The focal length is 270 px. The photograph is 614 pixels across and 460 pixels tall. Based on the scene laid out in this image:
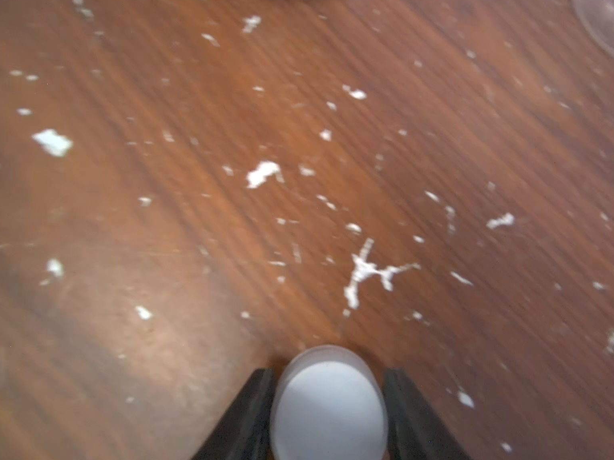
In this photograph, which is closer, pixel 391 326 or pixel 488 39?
pixel 391 326

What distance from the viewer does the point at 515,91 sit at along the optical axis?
0.137m

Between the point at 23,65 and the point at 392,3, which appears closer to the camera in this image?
the point at 23,65

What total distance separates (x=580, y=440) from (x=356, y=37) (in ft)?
0.639

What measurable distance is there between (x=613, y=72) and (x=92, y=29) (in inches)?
10.70

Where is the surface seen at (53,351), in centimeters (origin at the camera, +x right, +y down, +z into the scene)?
(-9.0, 4.1, 10.0)

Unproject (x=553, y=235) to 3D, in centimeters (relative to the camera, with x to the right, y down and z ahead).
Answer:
(11.7, 0.2, 12.3)

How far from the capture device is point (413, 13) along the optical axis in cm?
14.2

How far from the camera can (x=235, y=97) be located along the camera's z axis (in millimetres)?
124

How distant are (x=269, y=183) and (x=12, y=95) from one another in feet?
0.368

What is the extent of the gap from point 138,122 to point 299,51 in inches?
3.15

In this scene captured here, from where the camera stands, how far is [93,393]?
97 millimetres

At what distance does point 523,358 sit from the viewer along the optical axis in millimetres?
110

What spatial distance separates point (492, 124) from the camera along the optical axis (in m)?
0.132

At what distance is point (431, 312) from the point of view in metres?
0.111

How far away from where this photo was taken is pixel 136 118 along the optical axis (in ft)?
0.391

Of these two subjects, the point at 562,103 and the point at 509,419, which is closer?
the point at 509,419
